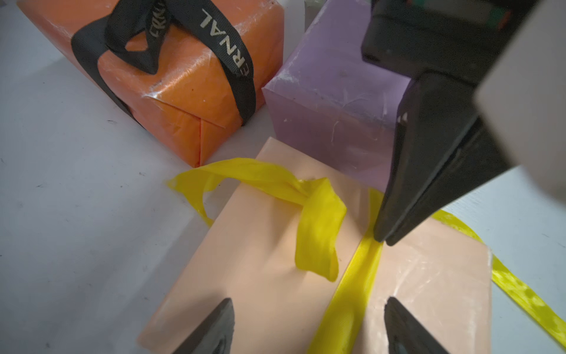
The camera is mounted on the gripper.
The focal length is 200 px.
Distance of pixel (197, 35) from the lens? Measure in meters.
0.141 meters
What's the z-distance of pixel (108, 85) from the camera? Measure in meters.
0.149 meters
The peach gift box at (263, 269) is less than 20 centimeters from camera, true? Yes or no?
yes
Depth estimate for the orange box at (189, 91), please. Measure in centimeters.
14.1 centimeters
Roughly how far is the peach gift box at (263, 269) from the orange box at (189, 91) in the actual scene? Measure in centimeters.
12.5 centimeters
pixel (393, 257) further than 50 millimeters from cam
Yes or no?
yes
